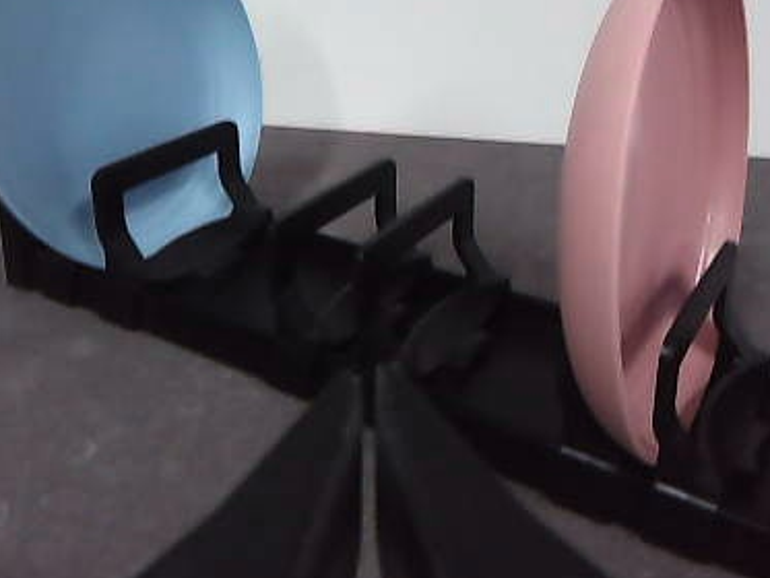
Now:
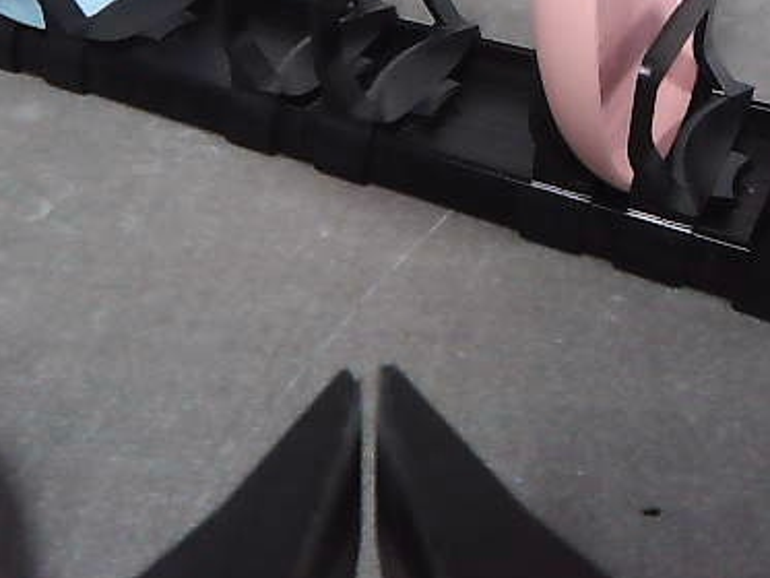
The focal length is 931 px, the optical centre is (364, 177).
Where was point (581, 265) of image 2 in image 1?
[610, 535]
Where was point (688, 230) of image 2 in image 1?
[713, 507]
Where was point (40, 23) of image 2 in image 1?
[101, 265]
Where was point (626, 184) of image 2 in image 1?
[652, 458]
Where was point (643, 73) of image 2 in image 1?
[664, 353]
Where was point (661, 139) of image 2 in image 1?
[685, 408]
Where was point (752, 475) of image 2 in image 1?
out of view
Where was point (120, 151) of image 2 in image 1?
[166, 392]
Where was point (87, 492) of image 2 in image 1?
out of view
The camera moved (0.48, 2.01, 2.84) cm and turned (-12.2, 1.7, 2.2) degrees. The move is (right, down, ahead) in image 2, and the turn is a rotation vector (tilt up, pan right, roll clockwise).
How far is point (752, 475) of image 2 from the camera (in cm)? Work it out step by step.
In image 1: out of view, so can't triangulate
Depth ≈ 25.7 cm
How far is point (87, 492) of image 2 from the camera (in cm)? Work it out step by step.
In image 1: out of view, so can't triangulate
Depth ≈ 25.1 cm
